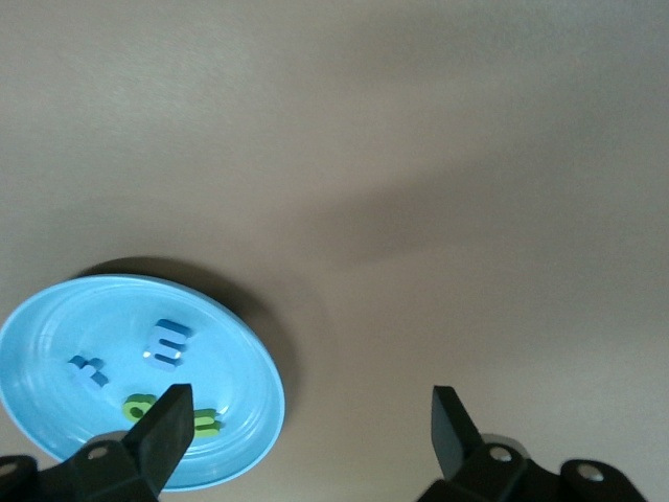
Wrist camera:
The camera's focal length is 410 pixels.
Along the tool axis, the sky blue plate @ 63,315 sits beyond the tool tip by 11 centimetres.
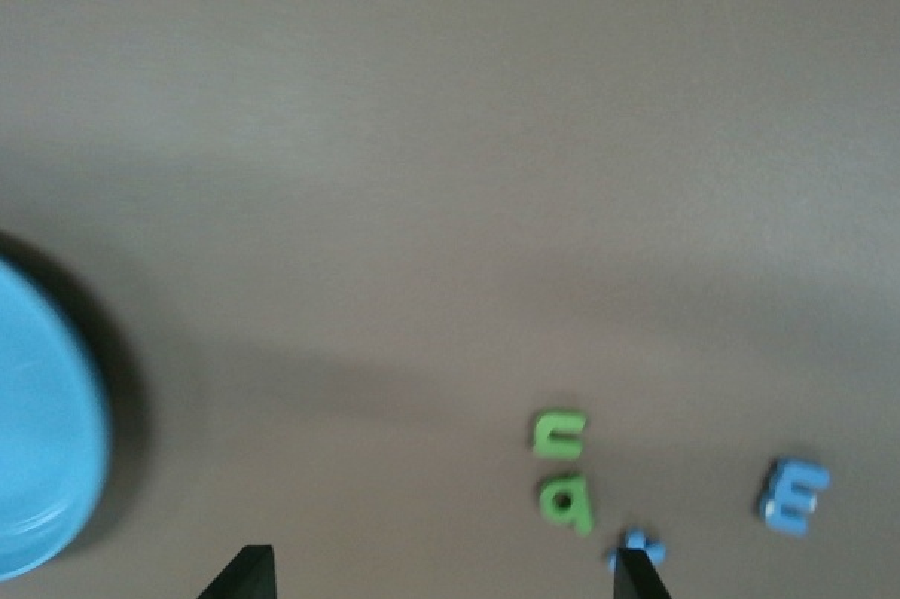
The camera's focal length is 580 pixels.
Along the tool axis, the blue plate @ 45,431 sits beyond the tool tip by 14 centimetres.
